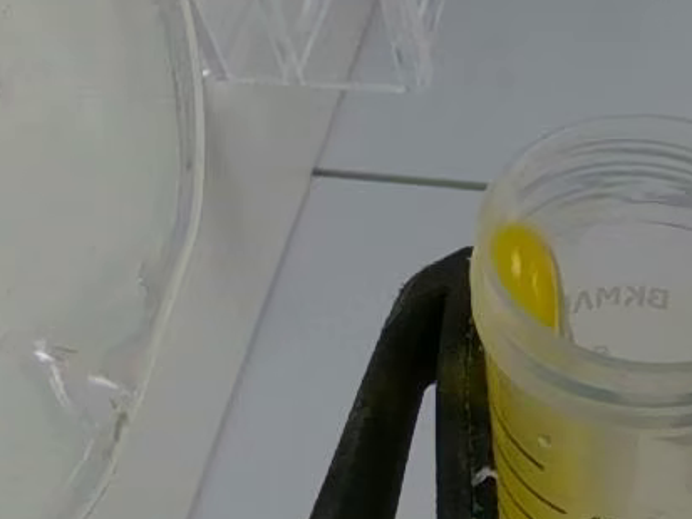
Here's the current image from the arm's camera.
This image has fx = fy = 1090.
[INFO] depth of the tube at (627, 462): 14 centimeters
[INFO] depth of the point at (173, 509): 38 centimeters
[INFO] depth of the point at (287, 164): 44 centimeters
[INFO] depth of the point at (62, 506): 32 centimeters
[INFO] depth of the point at (438, 159): 45 centimeters
